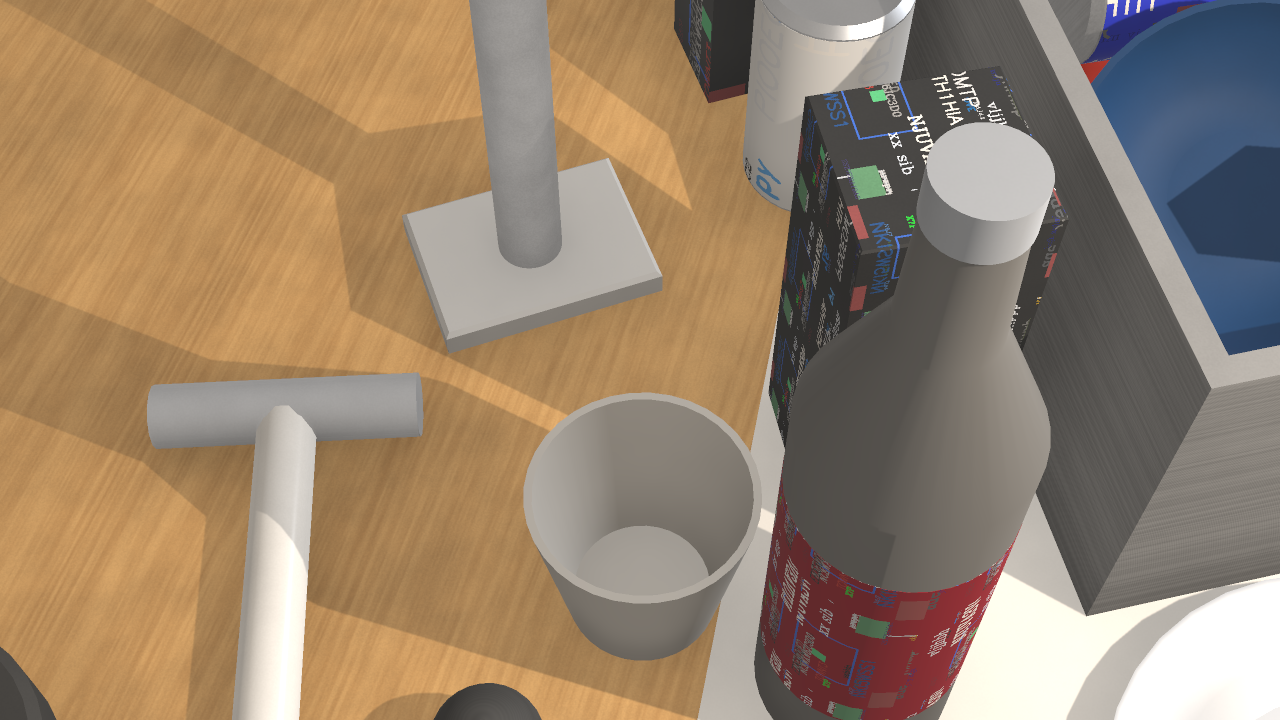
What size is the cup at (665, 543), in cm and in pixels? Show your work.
Actual span ≈ 9.4 cm
Endpoints: (593, 402), (707, 625)
Apparent span = √((707 − 593)² + (625 − 402)²) = 250 px
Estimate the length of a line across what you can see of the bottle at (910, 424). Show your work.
Actual span ≈ 7.5 cm
Endpoints: (791, 407), (1050, 445)
Apparent span = √((1050 − 791)² + (445 − 407)²) = 262 px
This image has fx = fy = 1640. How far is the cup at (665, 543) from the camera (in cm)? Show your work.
Distance from the camera = focal length × actual span / apparent span = 1640 × 9.4 / 250 = 61.7 cm
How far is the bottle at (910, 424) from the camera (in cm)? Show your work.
Distance from the camera = focal length × actual span / apparent span = 1640 × 7.5 / 262 = 46.9 cm
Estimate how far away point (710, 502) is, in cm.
63.5
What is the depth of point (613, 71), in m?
0.809
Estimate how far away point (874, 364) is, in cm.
44.4
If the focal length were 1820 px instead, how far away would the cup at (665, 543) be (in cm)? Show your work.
Distance from the camera = focal length × actual span / apparent span = 1820 × 9.4 / 250 = 68.4 cm
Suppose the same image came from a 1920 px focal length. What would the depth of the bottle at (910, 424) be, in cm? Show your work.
Distance from the camera = focal length × actual span / apparent span = 1920 × 7.5 / 262 = 55.0 cm
